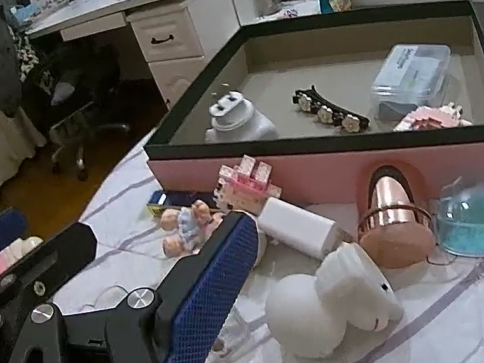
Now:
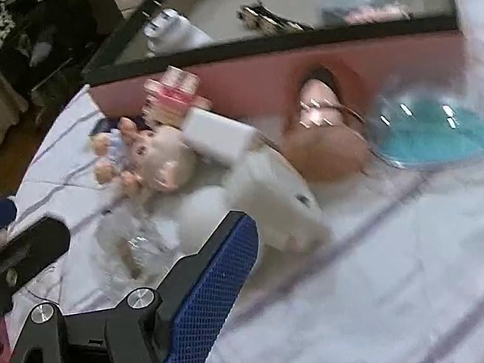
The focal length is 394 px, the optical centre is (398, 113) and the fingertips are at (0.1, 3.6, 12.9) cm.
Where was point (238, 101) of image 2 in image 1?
[309, 190]
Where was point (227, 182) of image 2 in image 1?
[319, 273]
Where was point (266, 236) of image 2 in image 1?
[355, 320]
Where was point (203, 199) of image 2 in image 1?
[292, 286]
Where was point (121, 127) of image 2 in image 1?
[194, 208]
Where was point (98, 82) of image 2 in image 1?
[162, 157]
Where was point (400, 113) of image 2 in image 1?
[460, 210]
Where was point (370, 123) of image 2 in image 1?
[437, 219]
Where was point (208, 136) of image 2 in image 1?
[284, 225]
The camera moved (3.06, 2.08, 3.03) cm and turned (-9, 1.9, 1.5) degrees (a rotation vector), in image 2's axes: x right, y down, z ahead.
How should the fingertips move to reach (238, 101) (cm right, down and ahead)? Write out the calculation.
Match in image 1: (309, 190)
Lens distortion: too large to triangulate
Estimated depth: about 23.8 cm
Right of the camera: about -10.2 cm
Down from the camera: about -0.7 cm
Offset = (right, down, depth) - fingertips = (-10.2, -0.7, 23.8) - (0.1, 3.6, 12.9) = (-10.3, -4.3, 10.9) cm
If I closed now, would that point be between the fingertips? no
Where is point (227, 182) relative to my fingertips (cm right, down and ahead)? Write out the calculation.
Match in image 1: (319, 273)
Lens distortion: too large to triangulate
Estimated depth: about 15.6 cm
Right of the camera: about -7.4 cm
Down from the camera: about 3.0 cm
Offset = (right, down, depth) - fingertips = (-7.4, 3.0, 15.6) - (0.1, 3.6, 12.9) = (-7.5, -0.6, 2.7) cm
If I closed now, would that point be between the fingertips? no
